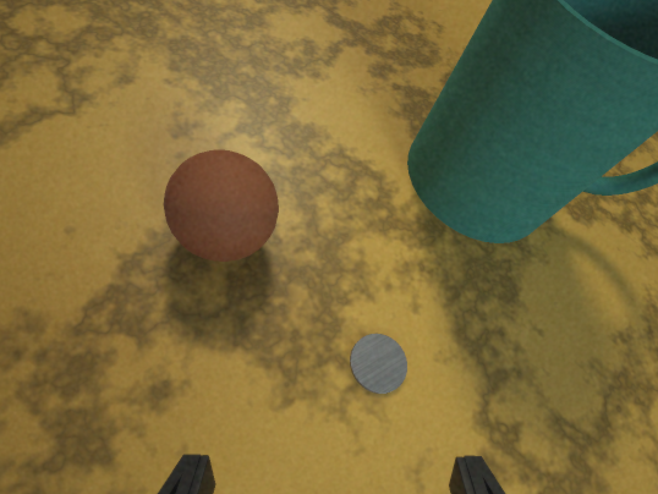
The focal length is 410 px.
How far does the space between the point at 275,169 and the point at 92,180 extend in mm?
83

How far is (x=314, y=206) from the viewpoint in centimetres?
20.4

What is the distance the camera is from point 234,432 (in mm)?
146

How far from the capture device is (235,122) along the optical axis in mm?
219

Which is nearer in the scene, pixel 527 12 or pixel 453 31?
pixel 527 12

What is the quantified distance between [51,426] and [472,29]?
1.163 ft

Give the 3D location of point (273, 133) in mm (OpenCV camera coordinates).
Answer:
(-30, -60, 221)

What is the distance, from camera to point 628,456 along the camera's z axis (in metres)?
0.175

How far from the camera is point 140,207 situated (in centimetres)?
18.2

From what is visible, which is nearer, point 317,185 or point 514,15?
point 514,15

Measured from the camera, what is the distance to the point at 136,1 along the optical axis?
24.8 centimetres

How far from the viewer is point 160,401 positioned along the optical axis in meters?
0.146

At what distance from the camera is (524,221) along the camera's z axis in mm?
201

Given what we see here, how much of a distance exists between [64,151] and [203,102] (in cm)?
7.1

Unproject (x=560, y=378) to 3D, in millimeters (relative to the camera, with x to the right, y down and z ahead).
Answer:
(108, 61, 187)

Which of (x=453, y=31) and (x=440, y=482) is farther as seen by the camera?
(x=453, y=31)

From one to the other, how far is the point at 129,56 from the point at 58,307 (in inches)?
5.64
